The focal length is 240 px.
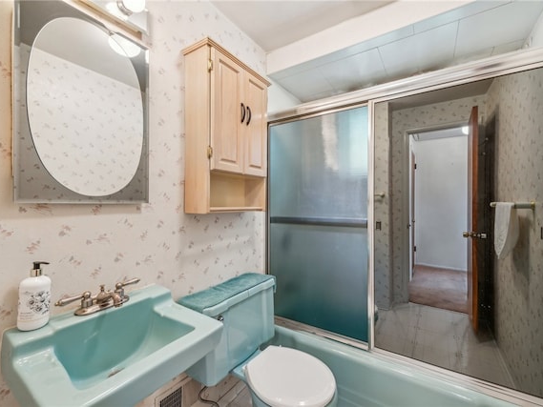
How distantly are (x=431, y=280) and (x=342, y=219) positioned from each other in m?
1.02

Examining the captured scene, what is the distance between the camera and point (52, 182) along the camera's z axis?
88 cm

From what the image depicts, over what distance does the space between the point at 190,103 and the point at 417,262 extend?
240 centimetres

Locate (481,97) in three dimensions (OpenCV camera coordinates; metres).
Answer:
(1.27, -0.64, 1.49)

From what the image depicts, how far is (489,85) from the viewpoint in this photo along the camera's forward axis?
140cm

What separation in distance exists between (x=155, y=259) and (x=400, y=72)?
8.12 feet

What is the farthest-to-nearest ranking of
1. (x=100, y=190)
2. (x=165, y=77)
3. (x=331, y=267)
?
1. (x=331, y=267)
2. (x=165, y=77)
3. (x=100, y=190)

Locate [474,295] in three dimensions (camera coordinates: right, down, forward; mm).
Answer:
(1345, 613, 1622)

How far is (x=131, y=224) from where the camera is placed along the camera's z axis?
1139mm

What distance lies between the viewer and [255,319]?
1.50 m

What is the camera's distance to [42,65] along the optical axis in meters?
0.86

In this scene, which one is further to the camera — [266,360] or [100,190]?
[266,360]

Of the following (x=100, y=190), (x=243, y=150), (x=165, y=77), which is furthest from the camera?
(x=243, y=150)

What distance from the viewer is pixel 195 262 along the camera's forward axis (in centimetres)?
144

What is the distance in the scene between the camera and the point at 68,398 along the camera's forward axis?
1.91ft

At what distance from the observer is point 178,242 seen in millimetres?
1355

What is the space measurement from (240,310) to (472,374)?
141cm

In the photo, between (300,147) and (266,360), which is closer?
(266,360)

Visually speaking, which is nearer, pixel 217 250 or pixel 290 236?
pixel 217 250

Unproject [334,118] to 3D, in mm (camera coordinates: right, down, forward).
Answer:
(464, -629, 1804)

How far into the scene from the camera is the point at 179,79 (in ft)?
4.43

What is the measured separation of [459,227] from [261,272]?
1697 millimetres

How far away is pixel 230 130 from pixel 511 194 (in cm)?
165
